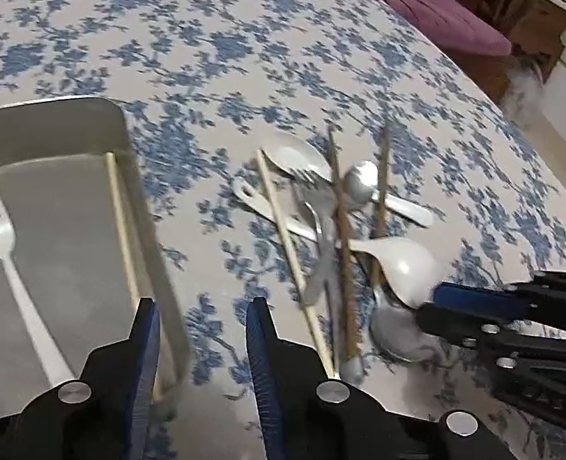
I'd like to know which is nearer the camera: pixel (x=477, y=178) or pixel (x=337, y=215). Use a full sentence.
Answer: Checking pixel (x=477, y=178) against pixel (x=337, y=215), the one with less depth is pixel (x=337, y=215).
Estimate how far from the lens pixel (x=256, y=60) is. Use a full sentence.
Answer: The distance from the camera to pixel (x=256, y=60) comes out to 17 inches.
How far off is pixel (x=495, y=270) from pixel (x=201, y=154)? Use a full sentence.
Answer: Pixel (x=495, y=270) lies at a distance from pixel (x=201, y=154) of about 11 inches.
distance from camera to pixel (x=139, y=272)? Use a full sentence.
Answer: The distance from the camera to pixel (x=139, y=272) comes out to 10 inches.
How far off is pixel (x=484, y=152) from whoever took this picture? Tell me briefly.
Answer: Looking through the camera, pixel (x=484, y=152) is about 18 inches away.
